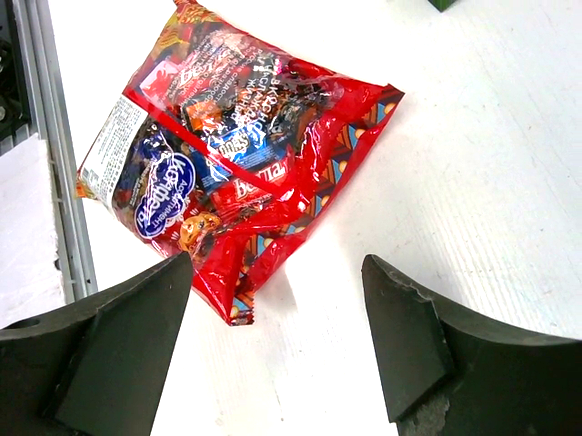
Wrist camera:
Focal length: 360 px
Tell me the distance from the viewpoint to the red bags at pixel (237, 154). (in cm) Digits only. 25.0
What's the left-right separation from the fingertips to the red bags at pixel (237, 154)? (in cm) 3.2 left
